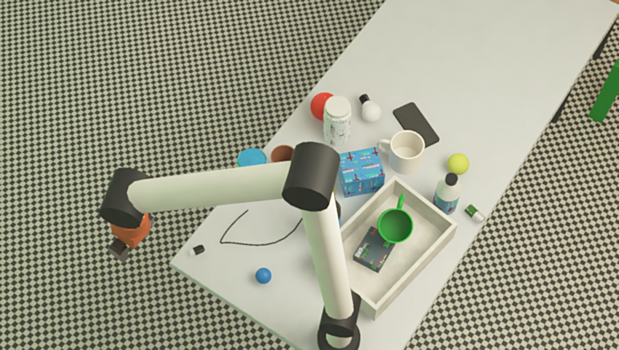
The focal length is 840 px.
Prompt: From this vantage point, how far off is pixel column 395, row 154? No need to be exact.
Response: It's about 7 ft away.

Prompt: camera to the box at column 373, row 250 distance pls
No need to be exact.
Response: I'd estimate 7 ft.

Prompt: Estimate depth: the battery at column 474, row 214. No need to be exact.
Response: Approximately 7 ft.

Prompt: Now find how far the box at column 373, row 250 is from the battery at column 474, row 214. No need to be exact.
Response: Looks like 1 ft.

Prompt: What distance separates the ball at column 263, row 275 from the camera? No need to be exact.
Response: Looks like 7 ft.

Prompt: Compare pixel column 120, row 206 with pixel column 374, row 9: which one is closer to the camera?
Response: The closer one is pixel column 120, row 206.

